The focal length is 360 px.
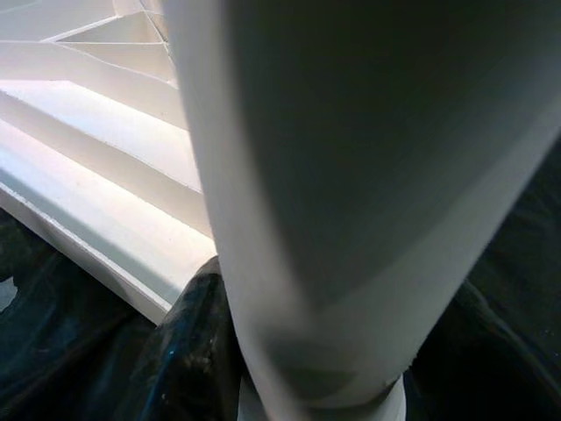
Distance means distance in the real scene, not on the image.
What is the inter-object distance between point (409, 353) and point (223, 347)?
0.107 feet

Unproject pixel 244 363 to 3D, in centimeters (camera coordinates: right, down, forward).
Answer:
(-0.7, 3.0, 6.8)

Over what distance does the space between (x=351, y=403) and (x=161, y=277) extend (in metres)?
0.101

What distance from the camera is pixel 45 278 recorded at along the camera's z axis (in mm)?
161

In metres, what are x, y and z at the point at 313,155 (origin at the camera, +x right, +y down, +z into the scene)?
(0.004, -0.006, 0.044)

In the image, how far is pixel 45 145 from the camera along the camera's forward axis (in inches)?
8.11

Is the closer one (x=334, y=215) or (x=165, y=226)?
(x=334, y=215)

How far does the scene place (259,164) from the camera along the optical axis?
47mm

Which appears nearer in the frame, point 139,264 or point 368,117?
point 368,117

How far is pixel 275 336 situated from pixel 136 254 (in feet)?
0.368

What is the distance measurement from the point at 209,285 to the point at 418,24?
54mm

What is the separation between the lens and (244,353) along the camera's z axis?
0.066 metres

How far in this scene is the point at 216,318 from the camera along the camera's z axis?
0.202 ft

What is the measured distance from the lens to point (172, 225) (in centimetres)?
16.6

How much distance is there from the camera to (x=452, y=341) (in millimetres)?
61

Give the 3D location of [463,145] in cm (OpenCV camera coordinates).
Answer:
(2.4, -0.8, 4.7)

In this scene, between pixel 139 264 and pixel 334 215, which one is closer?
pixel 334 215

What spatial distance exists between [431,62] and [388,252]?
1.08 inches

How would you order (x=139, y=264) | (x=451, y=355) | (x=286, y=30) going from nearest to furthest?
(x=286, y=30), (x=451, y=355), (x=139, y=264)

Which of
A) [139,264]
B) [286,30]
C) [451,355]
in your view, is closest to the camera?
[286,30]

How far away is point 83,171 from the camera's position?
192 millimetres

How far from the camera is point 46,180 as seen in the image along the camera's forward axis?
0.186 m
